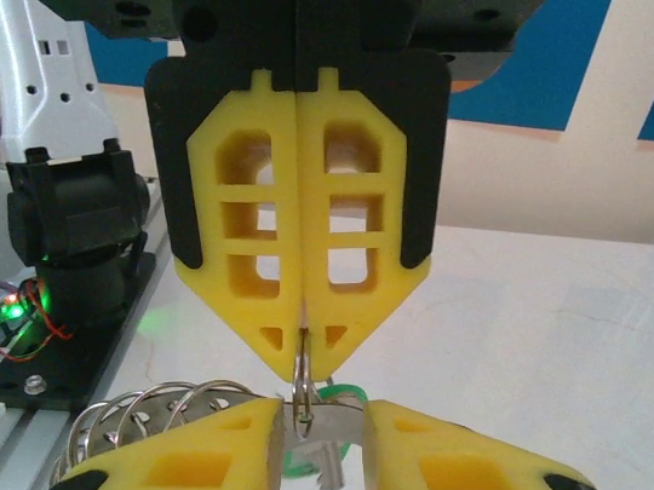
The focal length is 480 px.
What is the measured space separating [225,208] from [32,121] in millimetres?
268

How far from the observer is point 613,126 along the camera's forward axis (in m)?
0.661

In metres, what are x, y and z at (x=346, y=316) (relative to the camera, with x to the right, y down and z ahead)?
(0.004, 0.015, 0.097)

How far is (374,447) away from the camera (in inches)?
3.06

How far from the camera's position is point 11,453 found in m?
0.282

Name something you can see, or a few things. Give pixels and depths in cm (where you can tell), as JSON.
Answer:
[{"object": "keyring", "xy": [162, 407]}, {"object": "key", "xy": [322, 455], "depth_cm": 11.0}, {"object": "counter", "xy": [562, 312], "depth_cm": 49.4}]

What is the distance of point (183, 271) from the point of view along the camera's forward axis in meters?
0.094

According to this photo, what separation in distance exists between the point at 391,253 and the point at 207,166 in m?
0.038

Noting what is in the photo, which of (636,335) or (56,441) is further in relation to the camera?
(636,335)

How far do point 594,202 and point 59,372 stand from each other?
0.721 metres

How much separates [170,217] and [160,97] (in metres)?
0.022

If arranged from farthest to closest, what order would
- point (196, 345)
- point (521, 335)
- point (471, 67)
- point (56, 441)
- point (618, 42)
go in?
1. point (618, 42)
2. point (521, 335)
3. point (196, 345)
4. point (56, 441)
5. point (471, 67)

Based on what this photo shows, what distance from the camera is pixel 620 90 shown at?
63.7 centimetres

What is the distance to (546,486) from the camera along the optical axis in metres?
0.062

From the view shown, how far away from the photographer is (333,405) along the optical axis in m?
0.100

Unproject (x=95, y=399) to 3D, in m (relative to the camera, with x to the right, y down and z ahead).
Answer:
(-0.161, 0.108, 0.324)

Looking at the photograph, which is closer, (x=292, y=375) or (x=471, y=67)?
(x=292, y=375)

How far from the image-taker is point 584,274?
1.879 feet
